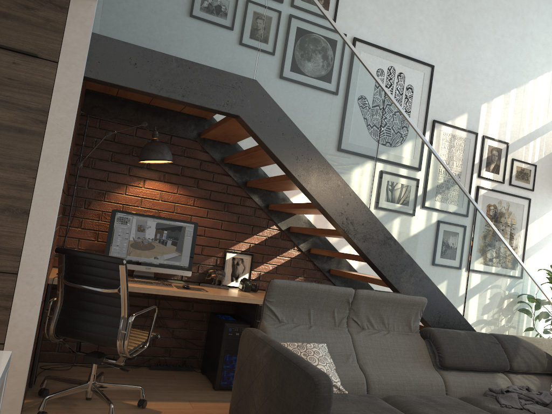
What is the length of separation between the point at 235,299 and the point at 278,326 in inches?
30.0

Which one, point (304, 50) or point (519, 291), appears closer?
point (304, 50)

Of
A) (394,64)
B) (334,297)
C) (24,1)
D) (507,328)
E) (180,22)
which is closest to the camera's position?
(24,1)

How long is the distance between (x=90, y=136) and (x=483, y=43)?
14.7 ft

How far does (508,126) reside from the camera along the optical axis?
5741mm

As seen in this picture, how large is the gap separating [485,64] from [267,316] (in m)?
4.28

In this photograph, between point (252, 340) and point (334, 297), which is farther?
point (334, 297)

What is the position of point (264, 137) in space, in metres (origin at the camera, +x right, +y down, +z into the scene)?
(-0.07, -0.47, 3.23)

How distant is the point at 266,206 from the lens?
14.8 ft

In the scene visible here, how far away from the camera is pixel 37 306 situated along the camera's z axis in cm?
254

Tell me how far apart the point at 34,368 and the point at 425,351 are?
2714 mm

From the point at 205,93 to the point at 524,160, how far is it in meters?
4.45

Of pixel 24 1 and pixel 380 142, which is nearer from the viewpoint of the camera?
pixel 24 1

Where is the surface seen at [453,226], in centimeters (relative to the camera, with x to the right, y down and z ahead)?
(145, 16, 391)

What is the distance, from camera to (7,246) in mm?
2489

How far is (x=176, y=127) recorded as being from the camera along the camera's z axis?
13.7 feet

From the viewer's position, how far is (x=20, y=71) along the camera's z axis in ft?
8.27

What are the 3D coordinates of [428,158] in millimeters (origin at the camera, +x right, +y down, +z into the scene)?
(1221, -385, 3818)

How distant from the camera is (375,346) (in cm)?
329

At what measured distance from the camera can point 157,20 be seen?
300 cm

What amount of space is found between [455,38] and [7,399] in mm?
5383

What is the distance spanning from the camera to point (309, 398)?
7.10 ft

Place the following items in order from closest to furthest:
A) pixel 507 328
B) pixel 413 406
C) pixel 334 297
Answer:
1. pixel 413 406
2. pixel 334 297
3. pixel 507 328
